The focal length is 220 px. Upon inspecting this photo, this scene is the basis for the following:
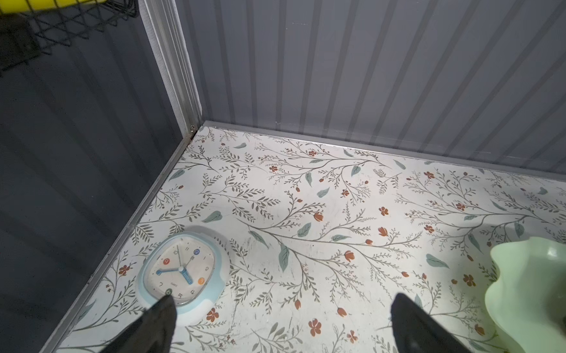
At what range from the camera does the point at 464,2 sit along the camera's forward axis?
326 mm

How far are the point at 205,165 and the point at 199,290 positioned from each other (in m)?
0.228

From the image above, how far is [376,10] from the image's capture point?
13.76 inches

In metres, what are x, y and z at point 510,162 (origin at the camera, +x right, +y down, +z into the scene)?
(0.514, -0.029, 0.491)

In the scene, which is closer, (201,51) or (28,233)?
(28,233)

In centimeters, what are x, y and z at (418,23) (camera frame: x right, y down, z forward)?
(21.6, -22.8, 35.1)

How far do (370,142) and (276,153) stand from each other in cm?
23.4

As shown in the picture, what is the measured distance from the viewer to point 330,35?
0.383 m

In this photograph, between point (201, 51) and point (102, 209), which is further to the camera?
point (201, 51)

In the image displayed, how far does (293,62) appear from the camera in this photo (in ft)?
1.393

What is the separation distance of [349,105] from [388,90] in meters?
0.075

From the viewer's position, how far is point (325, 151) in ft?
1.530

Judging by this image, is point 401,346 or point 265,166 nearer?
point 401,346

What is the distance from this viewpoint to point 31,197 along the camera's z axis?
0.244 metres

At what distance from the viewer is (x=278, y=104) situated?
1.605 feet

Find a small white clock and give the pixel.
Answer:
(182, 273)

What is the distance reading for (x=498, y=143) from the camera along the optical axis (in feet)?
1.528

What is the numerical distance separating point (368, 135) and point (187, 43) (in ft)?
1.390
